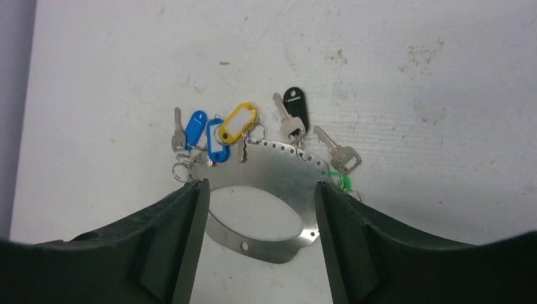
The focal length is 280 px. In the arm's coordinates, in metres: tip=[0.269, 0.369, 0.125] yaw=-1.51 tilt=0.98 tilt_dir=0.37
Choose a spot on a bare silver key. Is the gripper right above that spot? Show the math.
Bare silver key: pixel (291, 123)
Where the gripper would land: (315, 176)
Gap right in the picture ≈ -0.022 m
Gap up in the picture ≈ 0.051 m
Picture right, in the arm's axes = (cos(yaw), sin(yaw)) = (cos(-1.51), sin(-1.51)) = (0.061, -0.998)
Picture up, in the arm's axes = (-sin(yaw), cos(yaw)) = (0.998, 0.061)
Move = gap right × picture right + gap up × picture up = -0.022 × (0.061, -0.998) + 0.051 × (0.998, 0.061) = (0.050, 0.025) m
Goal = tip + move = (0.269, 0.369) + (0.050, 0.025) = (0.319, 0.394) m
Length of the move = √(0.050² + 0.025²) = 0.056 m
Lined up (within 0.02 m)? 0.056 ≥ 0.02, so no
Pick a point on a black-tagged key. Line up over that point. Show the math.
Black-tagged key: pixel (293, 96)
Where the gripper would land: (315, 176)
Gap right in the picture ≈ -0.020 m
Gap up in the picture ≈ 0.077 m
Picture right, in the arm's axes = (cos(yaw), sin(yaw)) = (cos(-1.51), sin(-1.51)) = (0.061, -0.998)
Picture up, in the arm's axes = (-sin(yaw), cos(yaw)) = (0.998, 0.061)
Move = gap right × picture right + gap up × picture up = -0.020 × (0.061, -0.998) + 0.077 × (0.998, 0.061) = (0.076, 0.025) m
Goal = tip + move = (0.269, 0.369) + (0.076, 0.025) = (0.345, 0.394) m
Length of the move = √(0.076² + 0.025²) = 0.080 m
Lined up already (within 0.02 m)? 0.080 ≥ 0.02, so no
